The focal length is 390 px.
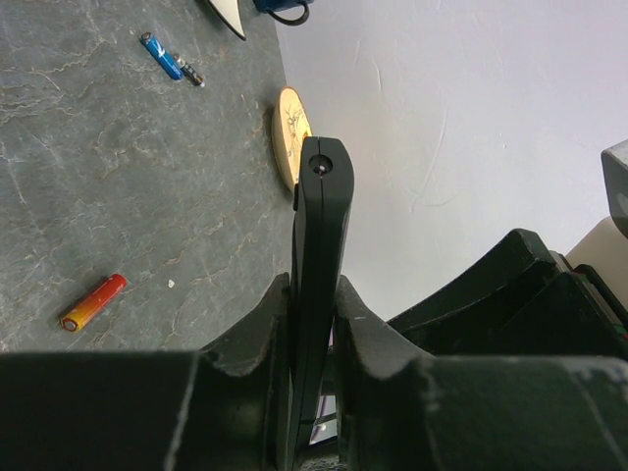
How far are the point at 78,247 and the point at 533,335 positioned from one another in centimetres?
23.4

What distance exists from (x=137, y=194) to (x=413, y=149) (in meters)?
0.553

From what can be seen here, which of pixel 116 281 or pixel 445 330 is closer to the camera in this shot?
pixel 445 330

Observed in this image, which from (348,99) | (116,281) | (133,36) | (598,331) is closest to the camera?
(598,331)

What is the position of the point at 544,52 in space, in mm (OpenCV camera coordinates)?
(378, -311, 643)

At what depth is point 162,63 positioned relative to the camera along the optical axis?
31.6 cm

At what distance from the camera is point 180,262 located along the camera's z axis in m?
0.308

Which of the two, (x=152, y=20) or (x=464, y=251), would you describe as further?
(x=464, y=251)

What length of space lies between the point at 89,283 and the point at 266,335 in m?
0.178

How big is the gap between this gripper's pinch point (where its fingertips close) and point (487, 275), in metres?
0.076

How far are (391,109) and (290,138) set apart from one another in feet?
0.678

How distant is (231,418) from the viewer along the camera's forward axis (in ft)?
0.169

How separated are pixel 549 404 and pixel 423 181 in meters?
0.724

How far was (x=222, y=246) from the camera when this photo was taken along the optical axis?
37.9cm

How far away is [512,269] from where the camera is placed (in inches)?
6.16

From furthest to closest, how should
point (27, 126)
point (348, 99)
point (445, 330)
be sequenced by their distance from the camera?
point (348, 99)
point (27, 126)
point (445, 330)

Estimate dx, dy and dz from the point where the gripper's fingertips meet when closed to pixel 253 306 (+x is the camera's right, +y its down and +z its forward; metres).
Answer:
(-0.072, 0.059, 0.279)

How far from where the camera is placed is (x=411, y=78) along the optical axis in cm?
69.0

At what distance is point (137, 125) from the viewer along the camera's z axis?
28.1 centimetres

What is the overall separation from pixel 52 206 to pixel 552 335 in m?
0.246

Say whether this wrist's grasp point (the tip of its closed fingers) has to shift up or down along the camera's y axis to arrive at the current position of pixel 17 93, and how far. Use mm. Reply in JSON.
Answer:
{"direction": "up", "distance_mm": 92}

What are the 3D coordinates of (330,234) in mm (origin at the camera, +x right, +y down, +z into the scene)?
(2, -1, 93)

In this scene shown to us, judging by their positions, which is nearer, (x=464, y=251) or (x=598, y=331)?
(x=598, y=331)

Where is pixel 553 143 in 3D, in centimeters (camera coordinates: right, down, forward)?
(41.1, -16.3, 67.0)

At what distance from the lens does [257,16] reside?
1.953ft

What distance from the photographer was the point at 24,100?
197 millimetres

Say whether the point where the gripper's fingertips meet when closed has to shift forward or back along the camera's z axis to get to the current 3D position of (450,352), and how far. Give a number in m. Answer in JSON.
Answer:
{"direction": "forward", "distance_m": 0.031}
